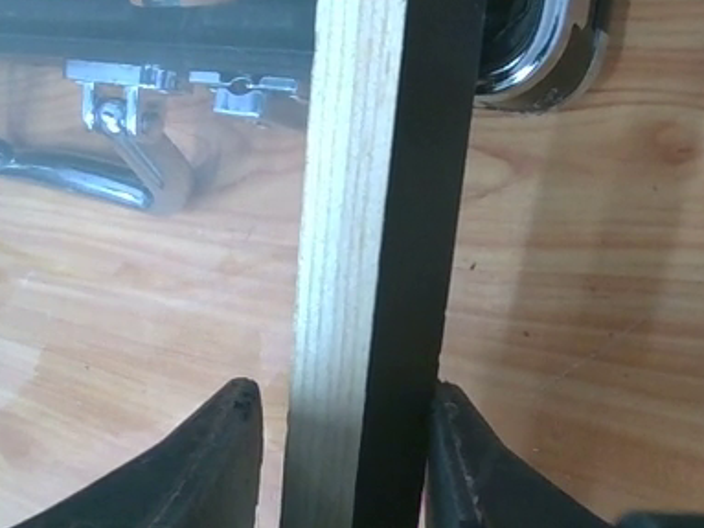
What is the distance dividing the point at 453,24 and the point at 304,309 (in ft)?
0.148

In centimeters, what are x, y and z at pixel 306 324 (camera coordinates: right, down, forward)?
(-0.7, 0.9, 11.7)

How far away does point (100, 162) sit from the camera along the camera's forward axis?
222 millimetres

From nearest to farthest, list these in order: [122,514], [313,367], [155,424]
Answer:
1. [122,514]
2. [313,367]
3. [155,424]

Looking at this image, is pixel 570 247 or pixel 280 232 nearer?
pixel 570 247

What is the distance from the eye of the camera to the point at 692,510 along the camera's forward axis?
14.4 centimetres

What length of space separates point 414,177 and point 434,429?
0.121 ft

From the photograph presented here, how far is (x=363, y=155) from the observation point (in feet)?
0.356

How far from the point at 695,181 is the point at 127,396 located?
16.3 cm

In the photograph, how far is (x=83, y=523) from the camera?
0.265 ft

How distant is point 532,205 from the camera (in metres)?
0.157

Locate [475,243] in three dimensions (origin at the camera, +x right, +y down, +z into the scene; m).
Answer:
(0.026, -0.004, 0.164)

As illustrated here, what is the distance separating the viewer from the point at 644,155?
0.144 meters

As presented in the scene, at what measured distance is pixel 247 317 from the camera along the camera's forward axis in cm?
20.0

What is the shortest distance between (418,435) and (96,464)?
14.8 centimetres

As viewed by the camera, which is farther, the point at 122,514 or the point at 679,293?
the point at 679,293

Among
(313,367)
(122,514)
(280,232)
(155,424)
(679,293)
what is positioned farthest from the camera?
(155,424)

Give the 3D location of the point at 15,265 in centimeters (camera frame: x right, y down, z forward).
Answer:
(-11.0, 0.1, 25.9)

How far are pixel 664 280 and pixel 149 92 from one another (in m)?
0.111

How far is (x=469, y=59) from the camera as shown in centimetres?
11.3

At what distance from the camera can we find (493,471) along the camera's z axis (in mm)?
95

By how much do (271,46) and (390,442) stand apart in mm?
74
